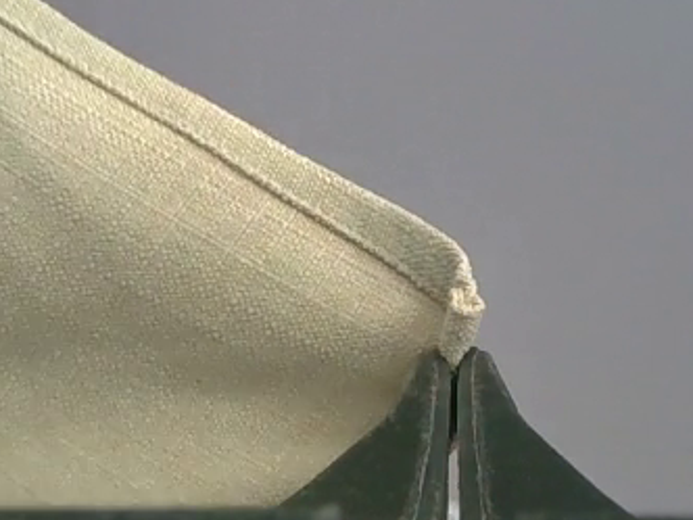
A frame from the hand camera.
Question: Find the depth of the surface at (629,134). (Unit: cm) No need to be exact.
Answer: 64

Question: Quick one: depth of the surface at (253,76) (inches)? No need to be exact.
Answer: 30

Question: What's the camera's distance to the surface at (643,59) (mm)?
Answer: 610

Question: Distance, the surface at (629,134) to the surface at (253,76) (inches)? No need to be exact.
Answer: 14

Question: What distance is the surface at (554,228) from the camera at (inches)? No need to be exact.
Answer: 27

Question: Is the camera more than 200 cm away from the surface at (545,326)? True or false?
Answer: False

